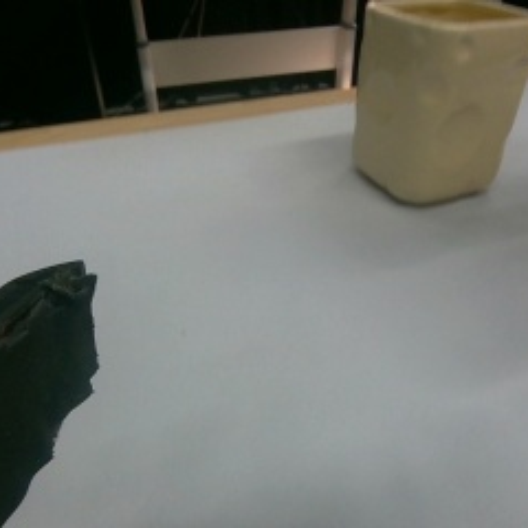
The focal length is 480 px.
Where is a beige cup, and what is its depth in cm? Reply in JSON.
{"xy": [447, 49], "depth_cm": 25.1}
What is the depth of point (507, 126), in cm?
29.8
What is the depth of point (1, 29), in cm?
146.4
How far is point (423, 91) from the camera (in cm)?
26.8
